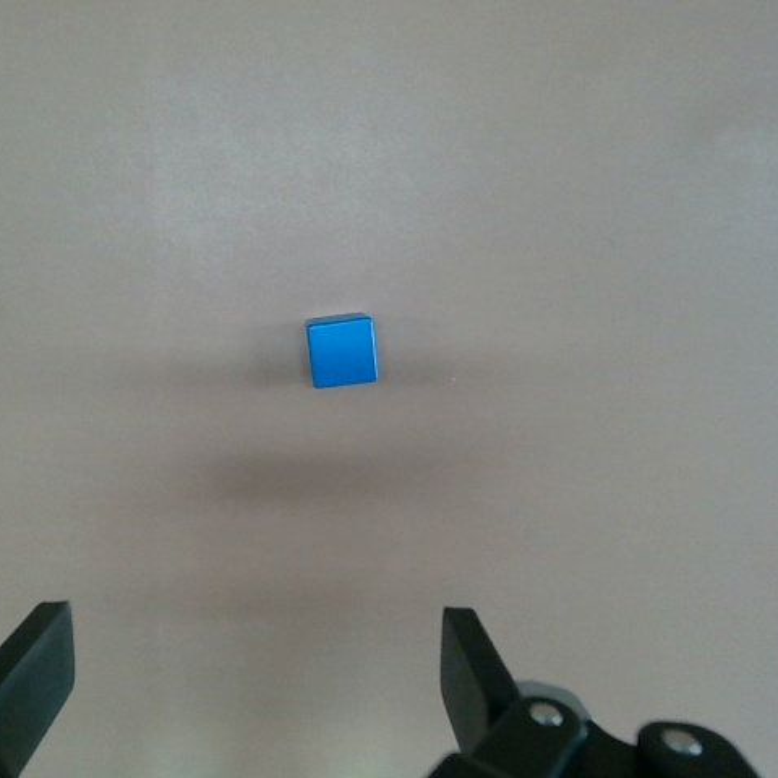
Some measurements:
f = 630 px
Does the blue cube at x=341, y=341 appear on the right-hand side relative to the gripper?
Yes
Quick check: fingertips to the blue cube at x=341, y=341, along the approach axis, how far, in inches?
~12.6 in
